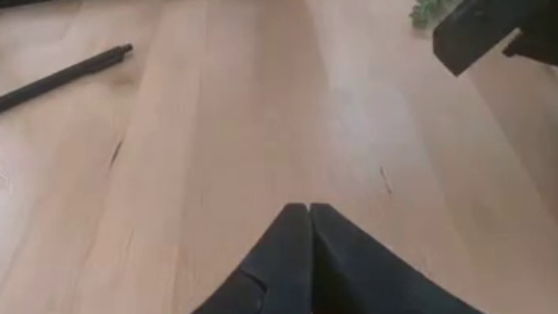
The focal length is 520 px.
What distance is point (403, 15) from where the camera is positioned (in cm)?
43.0

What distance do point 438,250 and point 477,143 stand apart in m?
0.083

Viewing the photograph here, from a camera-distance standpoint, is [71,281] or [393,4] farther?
[393,4]

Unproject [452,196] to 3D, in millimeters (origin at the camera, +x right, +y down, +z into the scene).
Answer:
(90, 20, 276)

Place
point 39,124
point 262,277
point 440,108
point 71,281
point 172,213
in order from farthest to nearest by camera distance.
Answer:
point 39,124
point 440,108
point 172,213
point 71,281
point 262,277

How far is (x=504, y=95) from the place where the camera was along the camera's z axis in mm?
333

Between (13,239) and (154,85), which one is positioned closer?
(13,239)

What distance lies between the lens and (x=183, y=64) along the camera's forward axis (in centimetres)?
41.5

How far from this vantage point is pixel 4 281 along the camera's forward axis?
27.0 cm

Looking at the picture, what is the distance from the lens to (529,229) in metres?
0.253

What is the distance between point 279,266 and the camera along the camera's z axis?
77mm

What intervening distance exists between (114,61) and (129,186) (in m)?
0.159

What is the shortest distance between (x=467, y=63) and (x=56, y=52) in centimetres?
37.5

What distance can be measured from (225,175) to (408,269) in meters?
0.238

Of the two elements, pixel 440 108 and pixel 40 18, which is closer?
pixel 440 108

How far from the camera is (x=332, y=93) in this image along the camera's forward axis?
360 millimetres

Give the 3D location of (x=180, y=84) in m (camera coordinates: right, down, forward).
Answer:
(-0.075, -0.055, 0.395)

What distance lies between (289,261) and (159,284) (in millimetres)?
192

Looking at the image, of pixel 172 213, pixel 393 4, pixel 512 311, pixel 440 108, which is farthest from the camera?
pixel 393 4

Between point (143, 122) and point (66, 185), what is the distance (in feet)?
0.226

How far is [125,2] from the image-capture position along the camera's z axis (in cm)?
53.1

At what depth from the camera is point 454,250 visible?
0.250 metres

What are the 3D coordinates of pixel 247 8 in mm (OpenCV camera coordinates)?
(-29, -136, 478)
